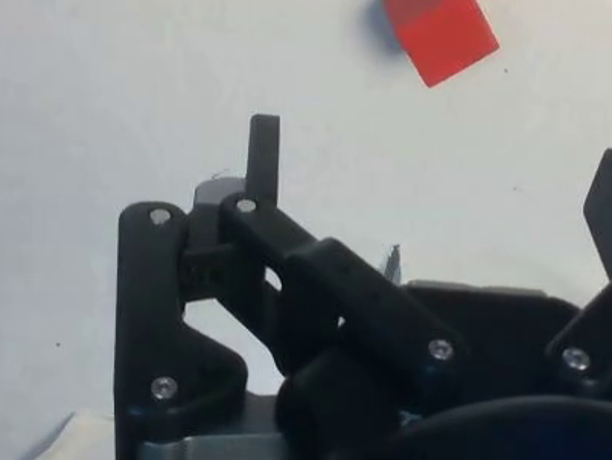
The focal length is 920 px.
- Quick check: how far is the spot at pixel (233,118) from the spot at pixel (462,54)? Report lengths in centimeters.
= 16.3
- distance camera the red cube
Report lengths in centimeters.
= 54.9
